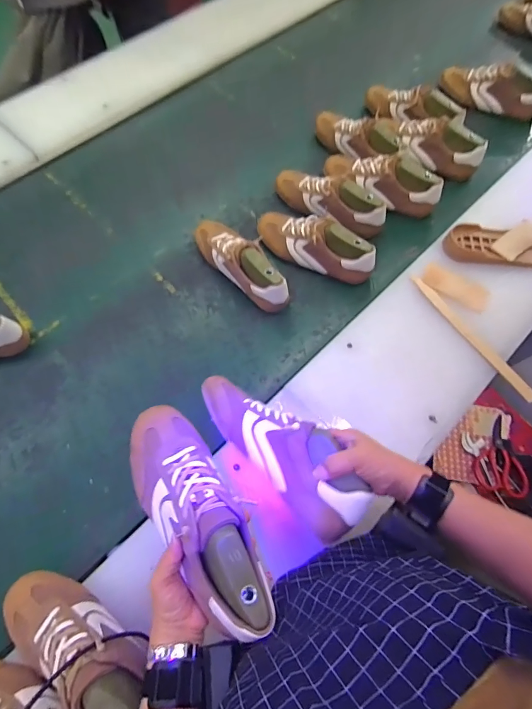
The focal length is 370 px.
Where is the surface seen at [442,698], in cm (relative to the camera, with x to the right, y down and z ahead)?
(9.5, 18.5, 19.8)

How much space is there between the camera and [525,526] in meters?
0.386

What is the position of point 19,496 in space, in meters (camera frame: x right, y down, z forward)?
(-0.412, 0.238, 0.617)

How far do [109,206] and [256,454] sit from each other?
28.94 inches

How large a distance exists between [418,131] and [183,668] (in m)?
1.132

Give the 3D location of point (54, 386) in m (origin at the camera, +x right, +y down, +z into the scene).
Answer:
(-0.399, 0.060, 0.697)

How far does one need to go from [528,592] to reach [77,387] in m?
0.719

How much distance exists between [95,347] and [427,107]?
1.012 m

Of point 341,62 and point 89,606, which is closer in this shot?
point 89,606

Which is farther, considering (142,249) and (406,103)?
(406,103)

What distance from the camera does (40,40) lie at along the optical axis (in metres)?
1.621

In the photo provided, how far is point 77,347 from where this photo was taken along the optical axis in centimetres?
74.3

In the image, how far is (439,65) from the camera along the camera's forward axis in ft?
3.749

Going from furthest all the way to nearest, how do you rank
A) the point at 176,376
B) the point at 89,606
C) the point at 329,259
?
1. the point at 329,259
2. the point at 176,376
3. the point at 89,606

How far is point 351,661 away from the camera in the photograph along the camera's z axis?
23.8cm

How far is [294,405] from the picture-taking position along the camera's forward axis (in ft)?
2.060

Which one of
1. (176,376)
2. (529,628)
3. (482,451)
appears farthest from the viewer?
(482,451)

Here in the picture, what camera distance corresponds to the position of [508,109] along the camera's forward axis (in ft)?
3.485

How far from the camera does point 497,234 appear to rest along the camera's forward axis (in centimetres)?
76.5

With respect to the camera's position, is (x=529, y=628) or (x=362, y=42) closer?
(x=529, y=628)

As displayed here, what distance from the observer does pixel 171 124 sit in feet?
3.355

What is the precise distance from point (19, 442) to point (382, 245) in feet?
2.788

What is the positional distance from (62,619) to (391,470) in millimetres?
444
